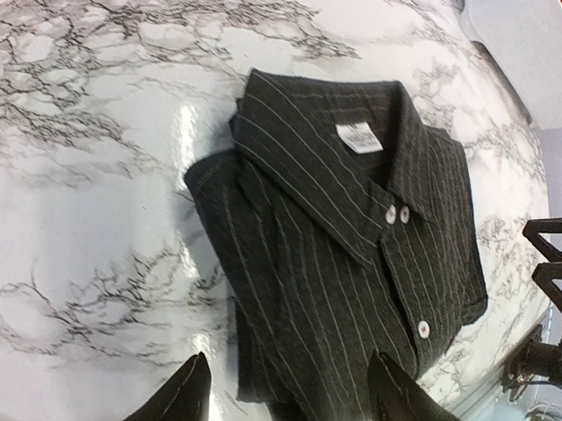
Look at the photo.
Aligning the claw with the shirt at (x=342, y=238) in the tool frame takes 3 cm right and 1 cm up.
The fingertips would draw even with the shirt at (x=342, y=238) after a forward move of 7 cm.
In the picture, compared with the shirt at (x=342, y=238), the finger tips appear lower.
